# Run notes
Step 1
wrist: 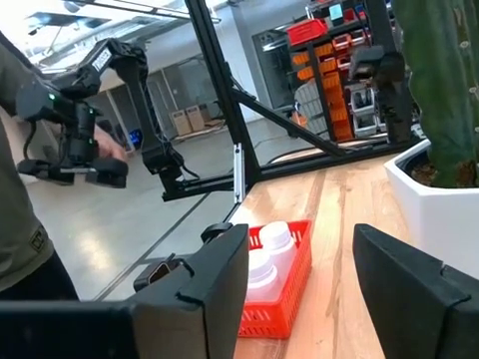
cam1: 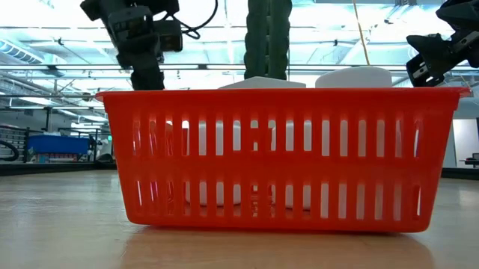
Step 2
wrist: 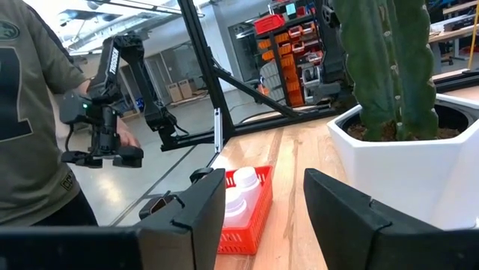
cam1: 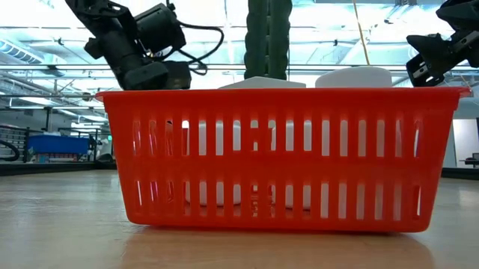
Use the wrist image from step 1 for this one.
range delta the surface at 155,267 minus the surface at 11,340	0.408 m
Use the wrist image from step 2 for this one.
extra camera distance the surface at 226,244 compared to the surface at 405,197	0.101 m
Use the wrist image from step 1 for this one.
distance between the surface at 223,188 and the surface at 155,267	0.434 m
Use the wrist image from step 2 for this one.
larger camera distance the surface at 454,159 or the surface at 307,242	the surface at 307,242
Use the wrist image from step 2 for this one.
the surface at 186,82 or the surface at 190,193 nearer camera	the surface at 190,193
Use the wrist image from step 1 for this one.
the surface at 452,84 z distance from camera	0.205 m
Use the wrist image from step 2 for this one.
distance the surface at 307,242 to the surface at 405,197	0.138 m
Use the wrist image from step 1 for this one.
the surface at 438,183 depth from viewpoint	0.243 m
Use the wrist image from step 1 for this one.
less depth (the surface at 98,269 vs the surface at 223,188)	the surface at 223,188
